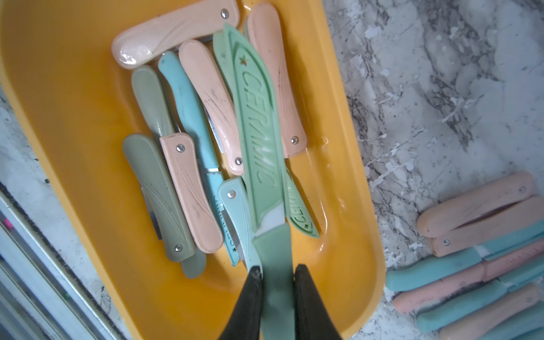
- the surface at column 494, row 187 depth: 16 cm.
- the surface at column 166, row 175 z-depth: 14 cm.
- measured distance the surface at column 183, row 238 to the surface at column 494, row 187: 26 cm.
- closer: the surface at column 368, row 128 or the surface at column 208, row 58: The surface at column 208, row 58.
- point-to-point distance the surface at column 368, row 128–the surface at column 208, row 58: 14 cm.
